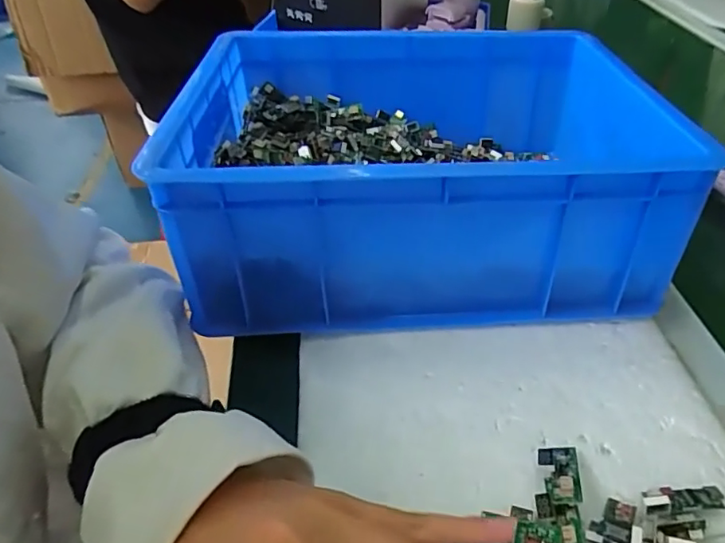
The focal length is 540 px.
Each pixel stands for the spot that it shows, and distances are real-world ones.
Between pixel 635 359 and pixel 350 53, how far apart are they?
13.71 inches

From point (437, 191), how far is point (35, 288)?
20.4cm

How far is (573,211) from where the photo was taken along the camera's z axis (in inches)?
12.18

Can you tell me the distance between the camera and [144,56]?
3.123ft

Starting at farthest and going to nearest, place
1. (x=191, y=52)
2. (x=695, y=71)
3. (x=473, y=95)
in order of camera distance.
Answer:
(x=695, y=71), (x=191, y=52), (x=473, y=95)

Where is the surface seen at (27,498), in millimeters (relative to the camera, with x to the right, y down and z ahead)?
(-151, 103, 271)

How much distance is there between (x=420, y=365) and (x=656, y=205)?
0.176 m

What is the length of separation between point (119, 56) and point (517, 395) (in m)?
0.982

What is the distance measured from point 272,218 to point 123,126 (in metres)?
1.321

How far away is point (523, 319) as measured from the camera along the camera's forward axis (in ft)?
1.205

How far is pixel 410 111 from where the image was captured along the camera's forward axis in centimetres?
51.2

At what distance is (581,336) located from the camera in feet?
1.180

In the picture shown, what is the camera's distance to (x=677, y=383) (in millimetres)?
334

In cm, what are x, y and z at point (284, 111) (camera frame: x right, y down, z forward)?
(-6.7, -14.4, 48.1)

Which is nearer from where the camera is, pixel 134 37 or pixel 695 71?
pixel 134 37

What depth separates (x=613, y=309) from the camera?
1.202ft

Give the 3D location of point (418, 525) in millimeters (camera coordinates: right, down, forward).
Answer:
(24, 105, 229)

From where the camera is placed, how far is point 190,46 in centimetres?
83.7

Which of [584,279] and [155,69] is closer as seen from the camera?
[584,279]

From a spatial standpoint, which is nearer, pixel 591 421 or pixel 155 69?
pixel 591 421

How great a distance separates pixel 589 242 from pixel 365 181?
152 millimetres

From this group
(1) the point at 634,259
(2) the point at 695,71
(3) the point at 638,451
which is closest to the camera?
(3) the point at 638,451

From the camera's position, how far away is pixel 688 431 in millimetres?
306
